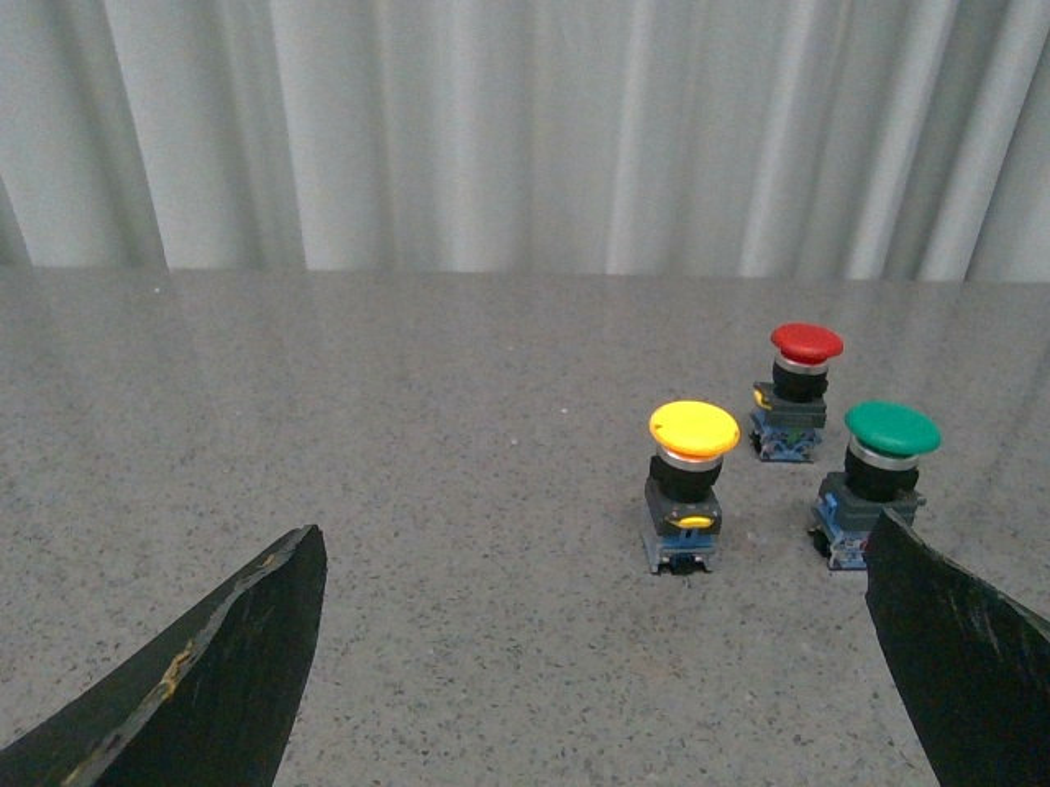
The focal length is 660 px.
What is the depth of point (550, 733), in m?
0.235
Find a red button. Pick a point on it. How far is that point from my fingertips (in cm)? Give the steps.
Where the fingertips would meet: pixel (581, 541), depth ~ 10.2 cm
Red button: pixel (804, 343), depth ~ 35.2 cm
Forward = object depth - fingertip depth = 35.2 - 10.2 = 25.0 cm
Right of the fingertips ~ 14.2 cm
Down from the fingertips ~ -5.4 cm
Distance = sqrt(forward**2 + right**2 + down**2) = sqrt(25.0**2 + 14.2**2 + (-5.4)**2) = 29.3 cm
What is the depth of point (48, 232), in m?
0.668
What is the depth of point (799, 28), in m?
0.572
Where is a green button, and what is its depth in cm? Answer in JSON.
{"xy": [888, 427], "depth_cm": 28.1}
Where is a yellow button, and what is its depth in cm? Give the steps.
Position in the image: (698, 430)
Opposite edges: (650, 429), (739, 429)
Span in pixels = 739 - 650 = 89 px
True span ~ 3.8 cm
Depth = focal length * true span / span in pixels = 660 * 3.8 / 89 = 28.2 cm
